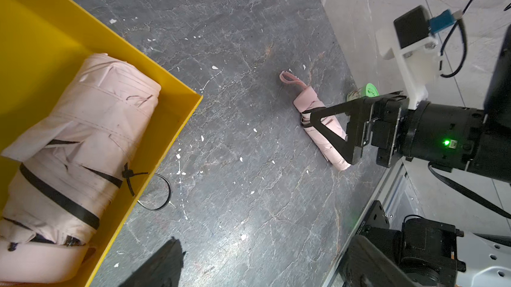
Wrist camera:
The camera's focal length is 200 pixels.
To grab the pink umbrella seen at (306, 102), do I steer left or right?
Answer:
right
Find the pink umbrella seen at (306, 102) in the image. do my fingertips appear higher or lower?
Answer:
lower
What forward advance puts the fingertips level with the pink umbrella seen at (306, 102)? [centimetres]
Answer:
29.1 centimetres
